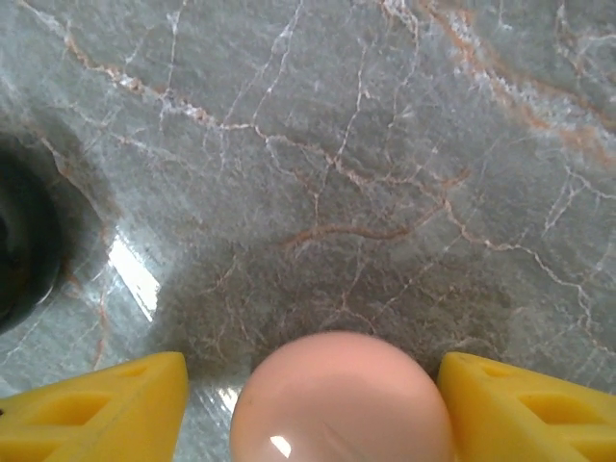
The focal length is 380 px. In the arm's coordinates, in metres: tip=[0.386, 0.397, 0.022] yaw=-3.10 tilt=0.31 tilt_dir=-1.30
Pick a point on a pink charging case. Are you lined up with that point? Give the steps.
Pink charging case: pixel (342, 399)
Going straight down, the gripper lands at: (313, 369)
Gap right in the image ~ 0.007 m
Gap up in the image ~ 0.003 m
Image right, in the arm's axes = (cos(yaw), sin(yaw)) = (cos(-3.10), sin(-3.10)) = (-0.999, -0.042)
Image up, in the arm's axes = (-sin(yaw), cos(yaw)) = (0.042, -0.999)
Move = gap right * image right + gap up * image up = 0.007 * (-0.999, -0.042) + 0.003 * (0.042, -0.999) = (-0.007, -0.003) m
New position = tip + move = (0.386, 0.397) + (-0.007, -0.003) = (0.379, 0.394) m
Distance to move = sqrt((-0.007)**2 + (-0.003)**2) = 0.008 m
Lined up (within 0.02 m)? 0.008 < 0.02, so yes
